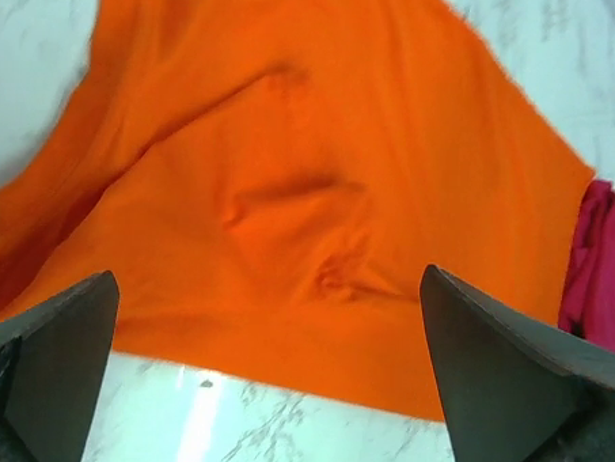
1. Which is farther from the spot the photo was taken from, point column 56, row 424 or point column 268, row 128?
point column 268, row 128
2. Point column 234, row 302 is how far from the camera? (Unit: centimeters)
33.2
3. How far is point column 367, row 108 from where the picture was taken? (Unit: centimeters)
40.8
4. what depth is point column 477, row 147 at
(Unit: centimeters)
51.6
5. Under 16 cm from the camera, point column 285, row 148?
no
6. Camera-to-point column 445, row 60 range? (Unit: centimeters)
46.7
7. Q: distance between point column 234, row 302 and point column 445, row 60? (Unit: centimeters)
28.9
